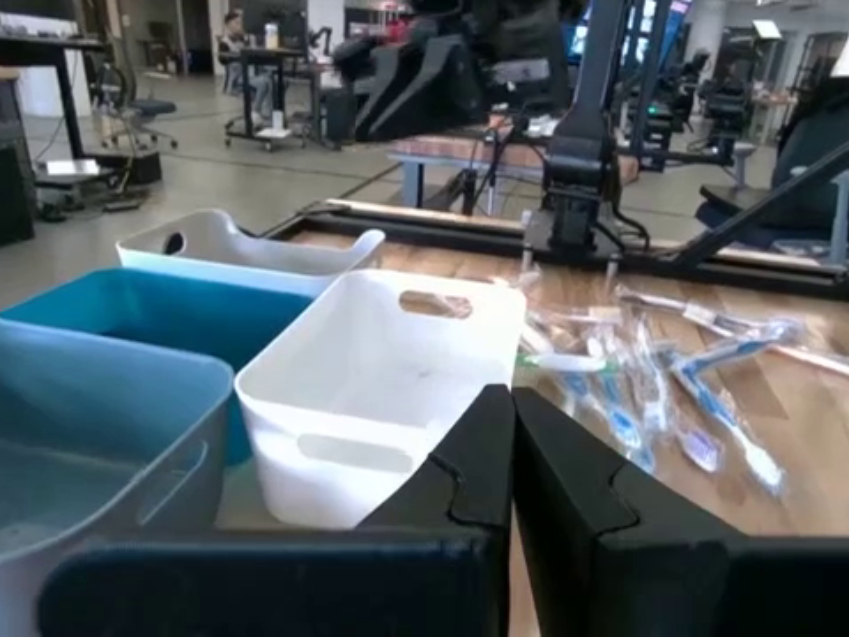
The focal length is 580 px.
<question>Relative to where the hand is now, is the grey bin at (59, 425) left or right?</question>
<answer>From what I can see, left.</answer>
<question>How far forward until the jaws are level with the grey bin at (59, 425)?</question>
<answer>20.3 centimeters forward.</answer>
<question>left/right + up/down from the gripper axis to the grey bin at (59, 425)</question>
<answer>Move 25.1 centimeters left and 11.9 centimeters down.</answer>
